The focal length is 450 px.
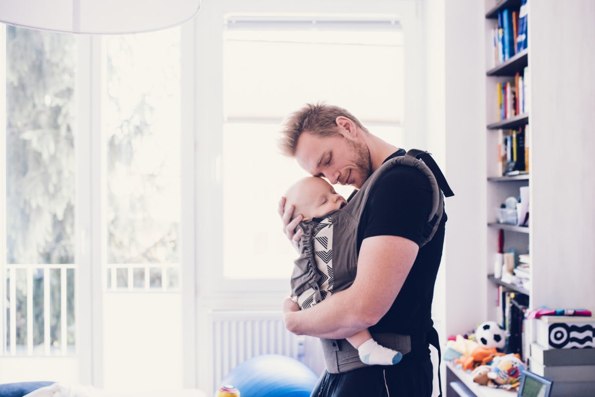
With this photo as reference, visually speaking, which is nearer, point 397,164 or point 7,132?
point 397,164

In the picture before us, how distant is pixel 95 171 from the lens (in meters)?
2.79

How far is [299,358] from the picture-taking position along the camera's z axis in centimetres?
268

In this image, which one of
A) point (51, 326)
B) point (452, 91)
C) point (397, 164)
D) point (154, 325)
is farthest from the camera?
point (154, 325)

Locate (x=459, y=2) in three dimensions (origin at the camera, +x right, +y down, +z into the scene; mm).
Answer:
(900, -1091, 2504)

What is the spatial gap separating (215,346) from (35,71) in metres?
2.11

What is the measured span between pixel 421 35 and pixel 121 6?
2.29 metres

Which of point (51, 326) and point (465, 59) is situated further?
point (51, 326)

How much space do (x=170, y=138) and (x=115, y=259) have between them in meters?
1.64

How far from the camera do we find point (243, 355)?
2.68 metres

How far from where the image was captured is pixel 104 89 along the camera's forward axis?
2.84m

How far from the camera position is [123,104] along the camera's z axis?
291 cm

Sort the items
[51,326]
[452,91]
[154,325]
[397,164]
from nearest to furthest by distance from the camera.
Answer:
[397,164] < [452,91] < [51,326] < [154,325]

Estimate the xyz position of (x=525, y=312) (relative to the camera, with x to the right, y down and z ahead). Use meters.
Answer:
(1.05, 0.53, 2.08)

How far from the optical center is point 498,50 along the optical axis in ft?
7.88

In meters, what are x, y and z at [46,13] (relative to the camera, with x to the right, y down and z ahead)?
(-0.53, -0.39, 0.95)

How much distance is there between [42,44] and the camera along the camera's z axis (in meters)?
2.91

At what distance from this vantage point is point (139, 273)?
4.36 m

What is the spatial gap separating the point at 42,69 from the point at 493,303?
3.11 metres

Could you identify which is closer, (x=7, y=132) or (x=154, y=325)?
(x=7, y=132)

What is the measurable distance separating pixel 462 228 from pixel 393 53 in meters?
1.20

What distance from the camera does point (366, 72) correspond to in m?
2.86

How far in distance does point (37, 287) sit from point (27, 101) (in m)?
1.40
